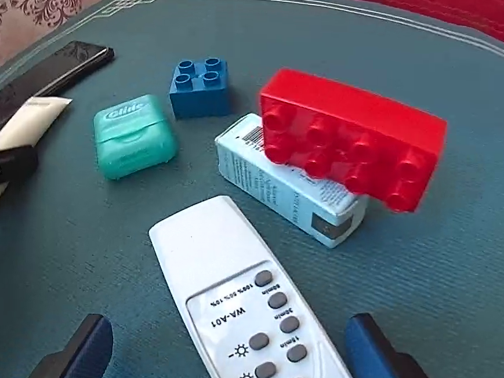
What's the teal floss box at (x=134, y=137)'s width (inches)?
1.6 inches wide.
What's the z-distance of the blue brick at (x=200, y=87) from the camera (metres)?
Close to 0.191 metres.
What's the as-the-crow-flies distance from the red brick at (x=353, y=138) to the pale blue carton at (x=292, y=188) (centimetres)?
Roughly 3.2 centimetres in a straight line.
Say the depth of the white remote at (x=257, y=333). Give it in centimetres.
I'd estimate 11.1 centimetres.
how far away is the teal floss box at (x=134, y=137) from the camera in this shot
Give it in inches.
It's roughly 6.8 inches from the lens.
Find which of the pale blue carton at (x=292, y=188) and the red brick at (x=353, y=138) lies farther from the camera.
That's the pale blue carton.
